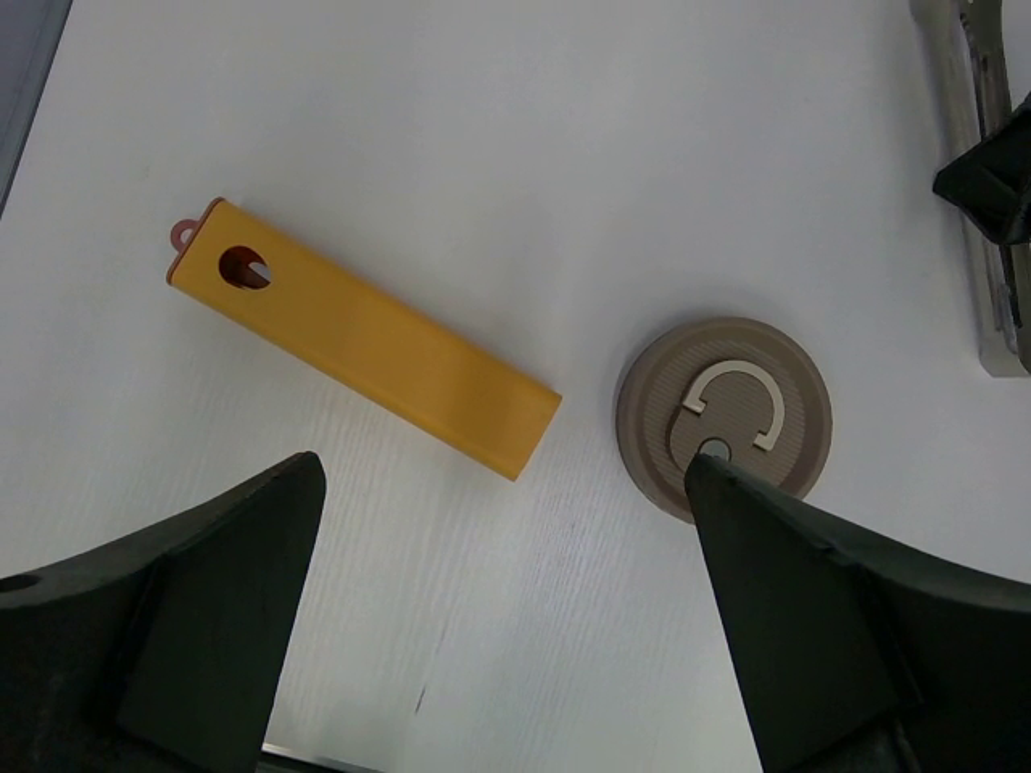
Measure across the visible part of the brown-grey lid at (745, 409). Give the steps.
Actual span: about 11.8 cm
Endpoints: (617, 439), (826, 391)
Apparent span = sqrt((826 - 617)^2 + (439 - 391)^2) = 214 px
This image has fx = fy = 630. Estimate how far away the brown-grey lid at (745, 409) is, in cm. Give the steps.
Depth = focal length * actual span / apparent span = 630 * 11.8 / 214 = 34.7 cm
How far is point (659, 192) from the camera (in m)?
0.350
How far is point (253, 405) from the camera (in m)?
0.329
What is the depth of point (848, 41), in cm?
36.3
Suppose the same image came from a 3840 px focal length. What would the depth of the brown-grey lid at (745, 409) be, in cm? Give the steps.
Depth = focal length * actual span / apparent span = 3840 * 11.8 / 214 = 211.7 cm
